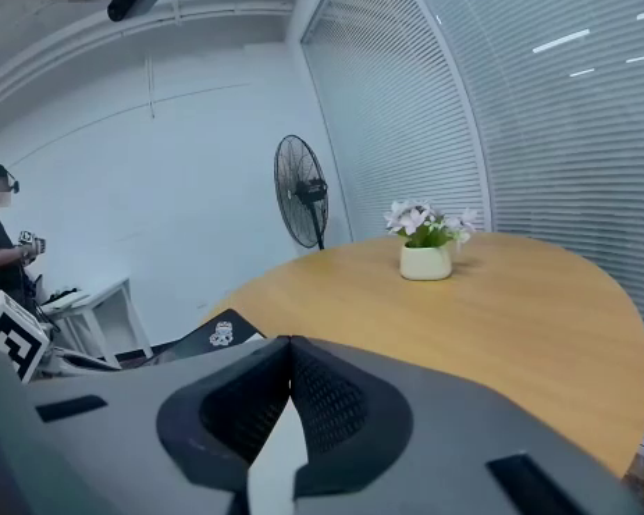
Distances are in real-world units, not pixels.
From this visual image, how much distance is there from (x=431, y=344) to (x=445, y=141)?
0.868 meters

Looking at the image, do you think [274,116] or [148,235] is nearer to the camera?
[148,235]

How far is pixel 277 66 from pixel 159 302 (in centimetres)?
241.2

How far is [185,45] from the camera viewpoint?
3.613 ft

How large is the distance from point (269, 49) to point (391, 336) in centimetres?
243.3

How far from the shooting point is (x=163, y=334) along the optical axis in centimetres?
152.4

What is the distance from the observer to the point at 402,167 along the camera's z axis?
1.049 m

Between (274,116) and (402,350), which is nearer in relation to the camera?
(402,350)

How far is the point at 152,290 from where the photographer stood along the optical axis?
56.24 inches

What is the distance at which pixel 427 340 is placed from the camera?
31.2 cm

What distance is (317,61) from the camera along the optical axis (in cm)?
124.7

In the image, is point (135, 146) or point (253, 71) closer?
point (135, 146)

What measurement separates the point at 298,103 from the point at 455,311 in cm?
197.6

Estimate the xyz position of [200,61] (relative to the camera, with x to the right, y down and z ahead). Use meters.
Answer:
(-1.032, -1.733, 1.205)

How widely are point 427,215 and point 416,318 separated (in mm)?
230

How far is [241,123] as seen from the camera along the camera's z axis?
57.53 inches

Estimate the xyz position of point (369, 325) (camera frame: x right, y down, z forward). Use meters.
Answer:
(0.087, 0.124, 0.384)

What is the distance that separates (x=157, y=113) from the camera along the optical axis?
1.170 m

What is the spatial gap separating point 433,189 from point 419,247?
61.8cm

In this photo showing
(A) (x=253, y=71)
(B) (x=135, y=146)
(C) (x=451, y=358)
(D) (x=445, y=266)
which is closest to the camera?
(C) (x=451, y=358)

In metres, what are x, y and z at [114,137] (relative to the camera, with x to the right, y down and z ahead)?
(-1.686, -0.958, 1.058)

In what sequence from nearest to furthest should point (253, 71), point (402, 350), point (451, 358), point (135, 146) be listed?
point (451, 358), point (402, 350), point (135, 146), point (253, 71)

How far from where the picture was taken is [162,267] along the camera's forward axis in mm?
1434
